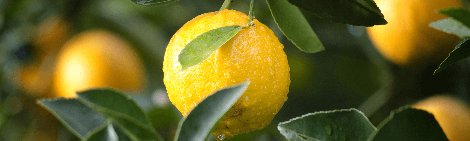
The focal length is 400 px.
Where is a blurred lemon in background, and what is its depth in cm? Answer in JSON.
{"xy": [97, 64], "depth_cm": 30.3}
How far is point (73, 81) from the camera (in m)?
0.289
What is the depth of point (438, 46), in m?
0.195
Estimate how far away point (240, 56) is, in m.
0.110
